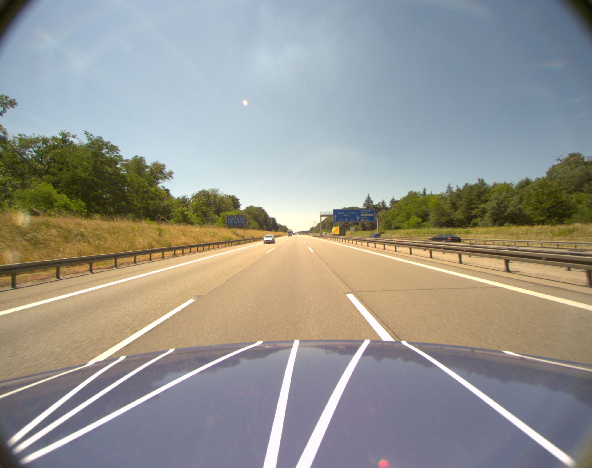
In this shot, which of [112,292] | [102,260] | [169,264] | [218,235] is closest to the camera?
[112,292]

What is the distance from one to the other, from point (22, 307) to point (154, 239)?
1411cm

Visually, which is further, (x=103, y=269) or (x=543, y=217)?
(x=543, y=217)

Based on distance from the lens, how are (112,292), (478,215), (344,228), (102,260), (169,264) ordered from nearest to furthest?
(112,292)
(102,260)
(169,264)
(478,215)
(344,228)

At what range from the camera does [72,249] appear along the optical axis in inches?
455

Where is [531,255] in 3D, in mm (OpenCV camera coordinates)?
(2507, 207, 2223)

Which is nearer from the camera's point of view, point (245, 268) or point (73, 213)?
point (245, 268)

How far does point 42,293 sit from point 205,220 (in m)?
64.0

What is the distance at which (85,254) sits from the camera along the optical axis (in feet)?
38.0

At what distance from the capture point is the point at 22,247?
9.91m

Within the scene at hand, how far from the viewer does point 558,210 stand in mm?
33082

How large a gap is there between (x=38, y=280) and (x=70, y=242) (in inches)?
200

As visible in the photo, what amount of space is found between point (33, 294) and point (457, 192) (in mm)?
73288

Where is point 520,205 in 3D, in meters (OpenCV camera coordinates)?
(37.32, -5.10, 34.79)

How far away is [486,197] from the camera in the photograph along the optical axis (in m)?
48.8

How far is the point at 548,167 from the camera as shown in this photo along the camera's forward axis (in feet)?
140

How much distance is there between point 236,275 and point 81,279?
22.6 feet

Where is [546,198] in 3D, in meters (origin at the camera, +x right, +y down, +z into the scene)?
(41.68, -6.25, 34.78)

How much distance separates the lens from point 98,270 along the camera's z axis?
1049cm

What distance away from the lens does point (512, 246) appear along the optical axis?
2445 mm

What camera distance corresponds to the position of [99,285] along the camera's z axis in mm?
7707

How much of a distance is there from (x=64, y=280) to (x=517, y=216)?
5387 centimetres

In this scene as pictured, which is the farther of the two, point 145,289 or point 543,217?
point 543,217
